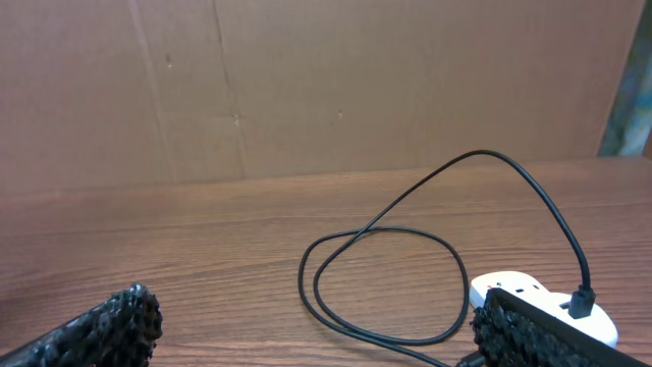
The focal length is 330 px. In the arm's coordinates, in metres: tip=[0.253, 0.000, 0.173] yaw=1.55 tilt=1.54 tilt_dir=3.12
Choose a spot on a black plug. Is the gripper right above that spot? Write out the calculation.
Black plug: pixel (583, 300)
Where the gripper would land: below the picture
Gap right in the picture ~ 0.175 m
Gap up in the picture ~ 0.103 m
Picture right, in the arm's axes = (cos(yaw), sin(yaw)) = (cos(1.55), sin(1.55)) = (0.021, 1.000)
Picture up, in the arm's axes = (-sin(yaw), cos(yaw)) = (-1.000, 0.021)
Move = gap right * picture right + gap up * picture up = 0.175 * (0.021, 1.000) + 0.103 * (-1.000, 0.021) = (-0.099, 0.177) m
Goal = tip + move = (0.253, 0.000) + (-0.099, 0.177) = (0.154, 0.177) m
Length of the move = sqrt((-0.099)**2 + 0.177**2) = 0.203 m
Lined up (within 0.02 m)? 0.203 >= 0.02, so no
